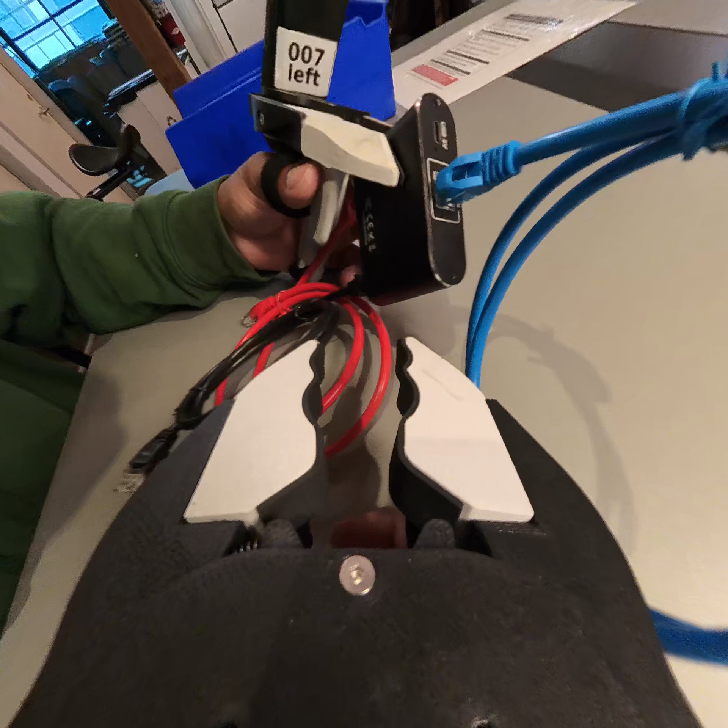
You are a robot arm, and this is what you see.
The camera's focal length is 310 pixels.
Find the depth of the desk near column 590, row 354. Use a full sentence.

The desk near column 590, row 354 lies at roughly 17.0 centimeters from the camera.

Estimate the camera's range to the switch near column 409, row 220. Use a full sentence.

The range from the camera to the switch near column 409, row 220 is 12.9 centimeters.

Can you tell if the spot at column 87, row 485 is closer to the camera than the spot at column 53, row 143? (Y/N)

Y

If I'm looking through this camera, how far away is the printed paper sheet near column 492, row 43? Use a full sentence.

The printed paper sheet near column 492, row 43 has a depth from the camera of 43.1 centimeters.

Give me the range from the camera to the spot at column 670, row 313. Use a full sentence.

The camera sees the spot at column 670, row 313 at a depth of 16.7 centimeters.

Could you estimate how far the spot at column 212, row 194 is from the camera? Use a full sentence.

The spot at column 212, row 194 lies at roughly 23.8 centimeters from the camera.

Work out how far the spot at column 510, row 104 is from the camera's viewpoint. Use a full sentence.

From the viewpoint of this photo, the spot at column 510, row 104 is 33.4 centimeters away.

